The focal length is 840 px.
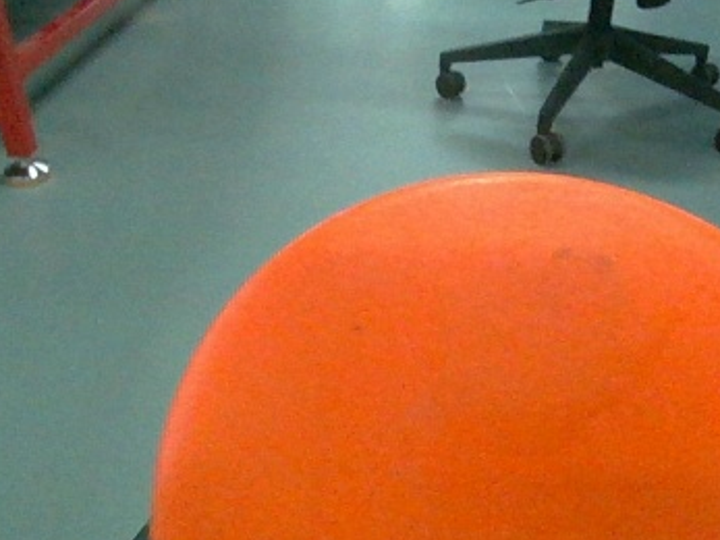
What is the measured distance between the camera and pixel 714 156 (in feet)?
5.064

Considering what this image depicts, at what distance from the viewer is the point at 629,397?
0.067 metres

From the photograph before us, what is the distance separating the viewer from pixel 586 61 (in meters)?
1.627

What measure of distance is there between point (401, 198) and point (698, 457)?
0.106ft

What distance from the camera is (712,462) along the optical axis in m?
0.066

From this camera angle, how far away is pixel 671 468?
0.066 meters

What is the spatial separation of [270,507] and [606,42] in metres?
1.717

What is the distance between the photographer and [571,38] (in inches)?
65.93

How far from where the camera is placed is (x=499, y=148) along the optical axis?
1.579m

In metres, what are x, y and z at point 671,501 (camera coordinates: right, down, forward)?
(0.024, 0.018, 0.065)

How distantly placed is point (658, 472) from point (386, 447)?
2.2 cm

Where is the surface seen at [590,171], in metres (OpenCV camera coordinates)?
(0.422, -0.182, 1.506)

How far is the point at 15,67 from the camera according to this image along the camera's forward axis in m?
1.371

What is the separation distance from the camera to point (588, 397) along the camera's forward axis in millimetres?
67

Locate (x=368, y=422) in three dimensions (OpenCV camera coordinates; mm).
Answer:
(1, 13, 69)

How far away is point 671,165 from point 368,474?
61.97 inches
